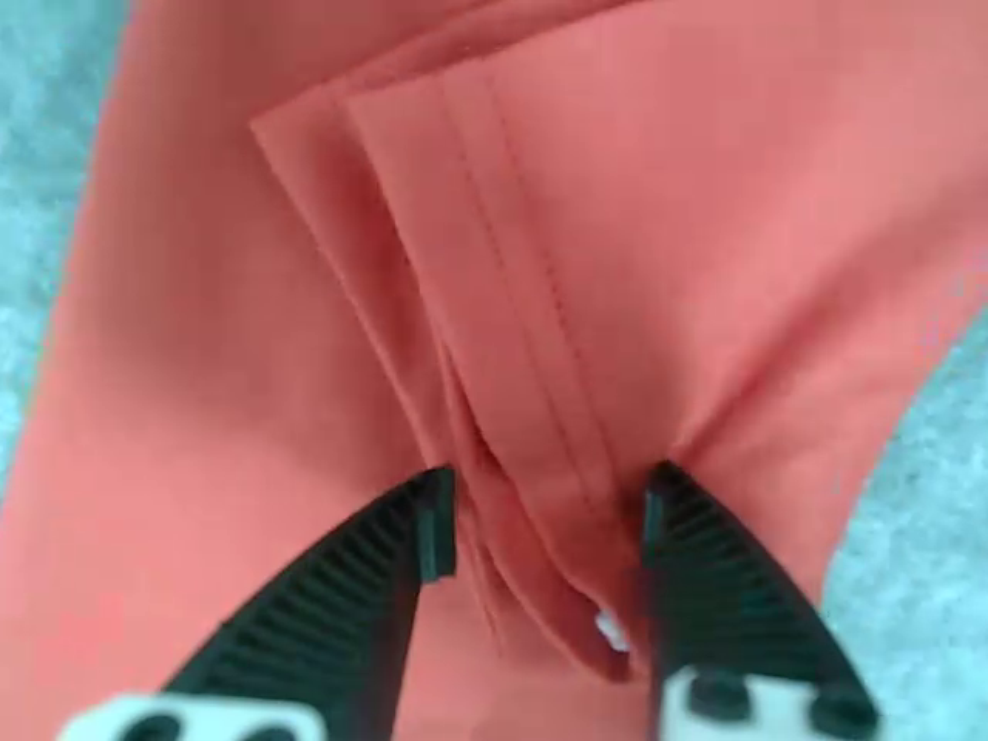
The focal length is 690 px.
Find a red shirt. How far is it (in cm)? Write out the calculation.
Position in the image: (695, 232)
Edges: (42, 370), (928, 370)
Span in pixels = 928 - 42 = 886 px
Physical span: about 14.2 cm
Depth = focal length * physical span / span in pixels = 690 * 14.2 / 886 = 11.1 cm
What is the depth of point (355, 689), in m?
0.08
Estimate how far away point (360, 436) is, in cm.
12.1
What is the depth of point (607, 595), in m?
0.13
